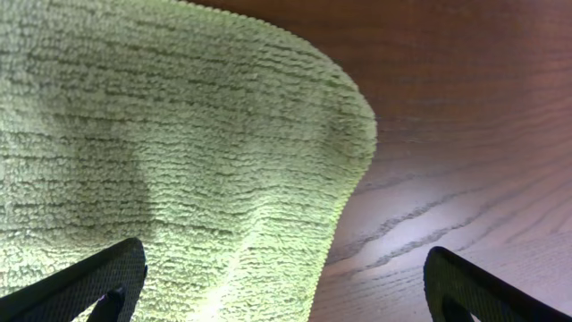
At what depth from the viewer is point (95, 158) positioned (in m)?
0.096

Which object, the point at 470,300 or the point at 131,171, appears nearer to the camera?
the point at 470,300

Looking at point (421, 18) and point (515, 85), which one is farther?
point (515, 85)

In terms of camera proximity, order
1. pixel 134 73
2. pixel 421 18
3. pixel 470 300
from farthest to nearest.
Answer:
pixel 421 18 → pixel 134 73 → pixel 470 300

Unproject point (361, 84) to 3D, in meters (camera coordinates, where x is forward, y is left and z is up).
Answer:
(0.132, -0.036, 0.034)

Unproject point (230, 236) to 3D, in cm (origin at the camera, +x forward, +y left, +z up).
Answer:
(12.4, 2.3, -3.3)

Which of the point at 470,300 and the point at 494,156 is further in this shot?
the point at 494,156

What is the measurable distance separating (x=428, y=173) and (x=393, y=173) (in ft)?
0.092

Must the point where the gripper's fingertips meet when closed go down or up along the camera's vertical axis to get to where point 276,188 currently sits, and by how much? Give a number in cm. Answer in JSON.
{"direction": "up", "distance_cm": 2.2}

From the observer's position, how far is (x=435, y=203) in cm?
17.9

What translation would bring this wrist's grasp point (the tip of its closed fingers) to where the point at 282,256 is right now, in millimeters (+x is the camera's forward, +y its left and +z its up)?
(44, 0, -11)

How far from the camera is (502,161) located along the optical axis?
19.8 centimetres

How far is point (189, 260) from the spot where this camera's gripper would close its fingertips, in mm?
46

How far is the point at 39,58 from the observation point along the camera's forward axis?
84 mm

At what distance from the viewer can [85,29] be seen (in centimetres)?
8.6

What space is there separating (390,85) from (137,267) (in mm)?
129

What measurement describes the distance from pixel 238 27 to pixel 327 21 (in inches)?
1.47

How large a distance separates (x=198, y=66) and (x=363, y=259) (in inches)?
5.27

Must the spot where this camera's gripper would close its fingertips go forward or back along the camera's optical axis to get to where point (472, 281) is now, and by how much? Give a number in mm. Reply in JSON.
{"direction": "back", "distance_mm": 22}

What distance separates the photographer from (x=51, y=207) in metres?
0.095

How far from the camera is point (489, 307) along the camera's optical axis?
6.7 cm

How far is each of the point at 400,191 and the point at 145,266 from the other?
5.17 inches

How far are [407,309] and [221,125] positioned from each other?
185 millimetres

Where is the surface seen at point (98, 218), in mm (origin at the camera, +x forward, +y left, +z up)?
(102, 65, -21)

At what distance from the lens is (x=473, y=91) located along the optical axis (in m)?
0.165

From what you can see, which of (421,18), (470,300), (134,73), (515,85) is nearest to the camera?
(470,300)

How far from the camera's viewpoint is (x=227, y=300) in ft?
0.434
